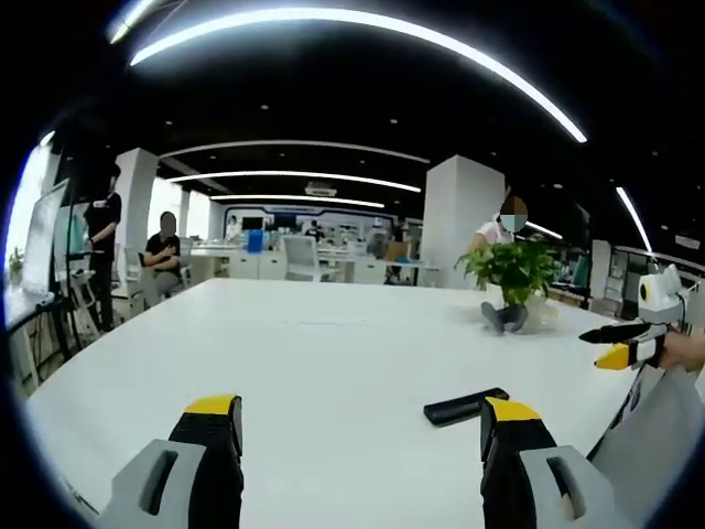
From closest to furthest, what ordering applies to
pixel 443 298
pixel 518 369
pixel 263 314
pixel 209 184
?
pixel 518 369 → pixel 263 314 → pixel 443 298 → pixel 209 184

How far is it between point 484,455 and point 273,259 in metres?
2.69

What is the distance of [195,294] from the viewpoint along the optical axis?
71.1cm

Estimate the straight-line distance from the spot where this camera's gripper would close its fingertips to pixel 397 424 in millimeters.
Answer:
196

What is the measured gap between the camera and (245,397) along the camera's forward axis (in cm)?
27.3

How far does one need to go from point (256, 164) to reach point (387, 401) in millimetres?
5087

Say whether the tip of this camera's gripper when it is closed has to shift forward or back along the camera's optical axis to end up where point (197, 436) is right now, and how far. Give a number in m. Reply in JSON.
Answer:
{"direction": "back", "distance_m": 0.065}

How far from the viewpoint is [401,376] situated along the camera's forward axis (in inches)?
15.09

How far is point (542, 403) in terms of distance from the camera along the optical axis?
10.67 inches

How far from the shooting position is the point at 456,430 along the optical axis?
246 millimetres

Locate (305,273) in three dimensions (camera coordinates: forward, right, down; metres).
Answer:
(2.272, -0.586, -0.093)

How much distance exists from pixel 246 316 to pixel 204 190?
6.05 meters

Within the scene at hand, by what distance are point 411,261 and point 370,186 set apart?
109.37 inches

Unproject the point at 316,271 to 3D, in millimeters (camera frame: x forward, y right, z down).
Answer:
(2217, -462, -111)

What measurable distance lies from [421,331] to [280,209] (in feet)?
17.10

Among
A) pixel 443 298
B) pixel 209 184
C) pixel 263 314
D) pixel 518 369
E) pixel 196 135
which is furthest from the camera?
pixel 209 184

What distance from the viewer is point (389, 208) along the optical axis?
207.42 inches

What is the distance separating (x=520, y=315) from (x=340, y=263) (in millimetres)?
2709

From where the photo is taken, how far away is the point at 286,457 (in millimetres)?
187

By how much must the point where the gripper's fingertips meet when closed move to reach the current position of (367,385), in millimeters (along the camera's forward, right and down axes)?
(228, 7, 114)

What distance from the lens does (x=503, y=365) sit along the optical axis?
1.372ft

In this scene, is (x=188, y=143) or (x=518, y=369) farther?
(x=188, y=143)

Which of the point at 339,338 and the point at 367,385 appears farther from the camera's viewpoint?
the point at 339,338

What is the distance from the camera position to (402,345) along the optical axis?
517 millimetres

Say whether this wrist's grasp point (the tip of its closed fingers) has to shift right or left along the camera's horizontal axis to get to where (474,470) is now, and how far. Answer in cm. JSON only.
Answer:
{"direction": "right", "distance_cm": 12.4}

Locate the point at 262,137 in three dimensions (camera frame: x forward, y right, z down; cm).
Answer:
(281.3, -156.3, -224.1)

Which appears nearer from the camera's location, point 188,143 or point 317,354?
point 317,354
